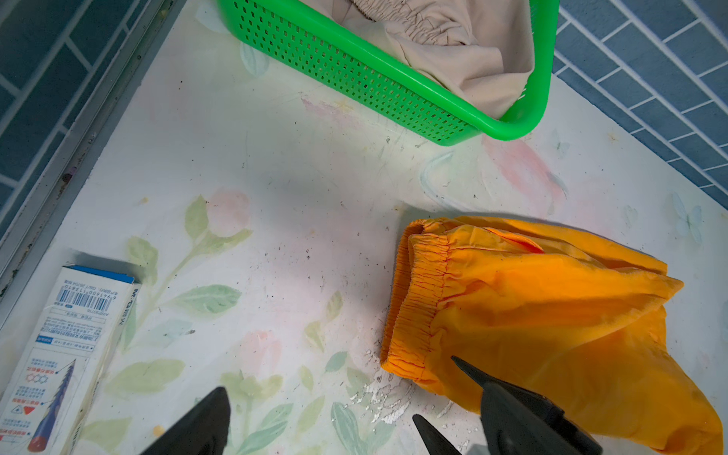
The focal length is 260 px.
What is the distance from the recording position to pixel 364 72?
0.863 ft

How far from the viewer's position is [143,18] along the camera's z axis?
0.278 metres

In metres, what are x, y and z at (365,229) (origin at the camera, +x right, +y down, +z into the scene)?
(0.000, 0.004, 0.302)

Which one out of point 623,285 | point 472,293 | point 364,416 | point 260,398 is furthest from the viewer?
point 623,285

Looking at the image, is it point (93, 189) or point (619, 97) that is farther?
point (619, 97)

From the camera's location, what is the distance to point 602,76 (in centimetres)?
48.1

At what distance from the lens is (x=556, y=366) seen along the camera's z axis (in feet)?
0.989

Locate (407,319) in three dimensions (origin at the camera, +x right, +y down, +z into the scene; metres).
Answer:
(0.046, 0.094, 0.274)

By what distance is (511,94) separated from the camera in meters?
0.303

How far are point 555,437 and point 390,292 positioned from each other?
237mm

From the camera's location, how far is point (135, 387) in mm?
200

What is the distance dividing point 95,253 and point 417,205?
325mm

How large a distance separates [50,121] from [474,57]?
16.76 inches

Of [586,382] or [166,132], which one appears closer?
[166,132]

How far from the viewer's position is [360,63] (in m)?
0.253

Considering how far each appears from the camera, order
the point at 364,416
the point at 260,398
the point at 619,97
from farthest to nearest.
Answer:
the point at 619,97, the point at 364,416, the point at 260,398

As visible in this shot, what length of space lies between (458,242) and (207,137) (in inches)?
11.37

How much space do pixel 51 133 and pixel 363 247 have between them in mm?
314

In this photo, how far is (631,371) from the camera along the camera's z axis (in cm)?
33.5

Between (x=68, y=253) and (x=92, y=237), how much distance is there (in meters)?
0.019

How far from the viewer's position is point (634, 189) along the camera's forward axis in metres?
0.536

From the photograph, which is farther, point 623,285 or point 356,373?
point 623,285

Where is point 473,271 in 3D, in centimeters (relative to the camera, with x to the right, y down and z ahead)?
(12.8, 5.0, 30.5)
